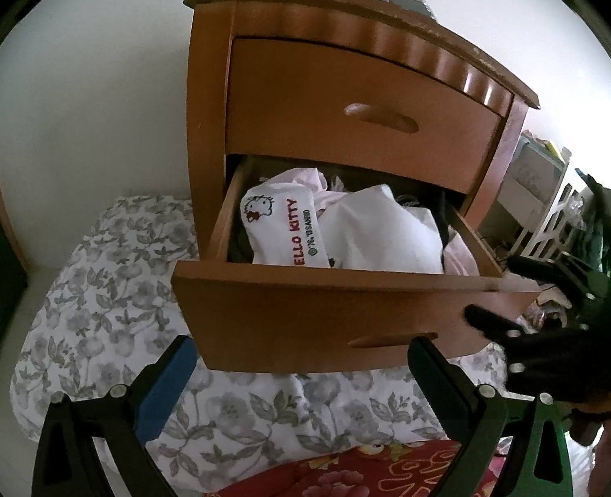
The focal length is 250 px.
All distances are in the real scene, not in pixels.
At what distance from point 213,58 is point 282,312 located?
0.263 meters

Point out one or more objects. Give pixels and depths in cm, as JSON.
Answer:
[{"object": "folded white clothes", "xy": [383, 235], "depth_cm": 24.6}]

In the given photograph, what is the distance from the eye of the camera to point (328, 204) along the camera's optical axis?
27.7 cm

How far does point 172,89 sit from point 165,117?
0.082 metres

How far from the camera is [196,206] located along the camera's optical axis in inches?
12.41

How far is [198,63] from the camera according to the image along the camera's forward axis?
0.645ft

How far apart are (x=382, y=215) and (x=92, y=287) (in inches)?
22.22

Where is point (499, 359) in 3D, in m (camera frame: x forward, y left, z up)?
(0.405, -0.455, -0.245)

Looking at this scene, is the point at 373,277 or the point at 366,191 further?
the point at 366,191

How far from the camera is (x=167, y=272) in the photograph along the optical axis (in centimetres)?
45.7

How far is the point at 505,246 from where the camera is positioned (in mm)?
814

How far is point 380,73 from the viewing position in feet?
0.743

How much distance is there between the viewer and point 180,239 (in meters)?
0.537

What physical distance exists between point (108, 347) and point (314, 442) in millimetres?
374

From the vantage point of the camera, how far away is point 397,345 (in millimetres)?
219

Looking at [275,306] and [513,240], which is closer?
[275,306]

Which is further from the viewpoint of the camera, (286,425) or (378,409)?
(378,409)

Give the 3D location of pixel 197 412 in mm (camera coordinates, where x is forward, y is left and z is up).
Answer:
(276, 154, -232)
